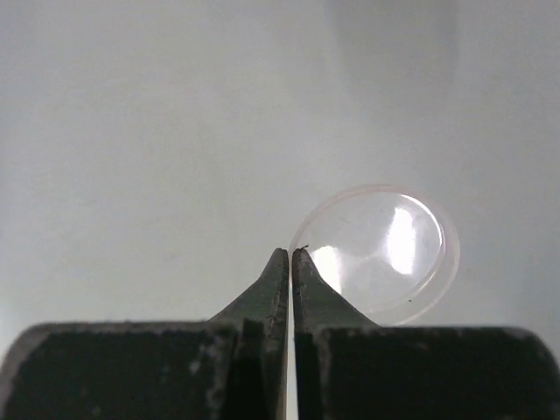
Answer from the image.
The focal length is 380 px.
### how far away is the spot at [271, 331] from the camera in this shot
Give it in m.
0.073 m

### how far away is the spot at [2, 341] from the camera in this shot
Give it in m.
0.380 m

### how far away is the spot at [438, 77] from the camera in this shot
Give it in m.
0.206 m

### how far away is the spot at [228, 256] from the camera in this shot
Give it in m.
0.275 m

### how far away is the spot at [111, 266] from the camera in this shot
Give it in m.
0.313 m

### how far away is the spot at [284, 137] from the camera in this shot
Give it in m.
0.243 m

### please estimate depth for the spot at [257, 315]
Give it in m.
0.083 m

